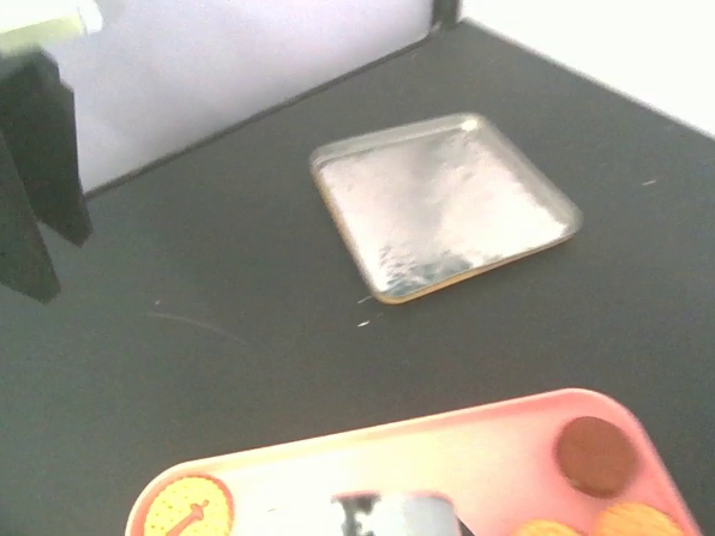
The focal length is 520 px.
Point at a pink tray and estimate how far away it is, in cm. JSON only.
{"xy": [472, 455], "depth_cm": 31.5}
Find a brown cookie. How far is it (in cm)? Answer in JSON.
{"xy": [595, 455], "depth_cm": 29.8}
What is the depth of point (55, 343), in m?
0.386
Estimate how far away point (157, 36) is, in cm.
51.2
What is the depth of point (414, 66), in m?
0.624
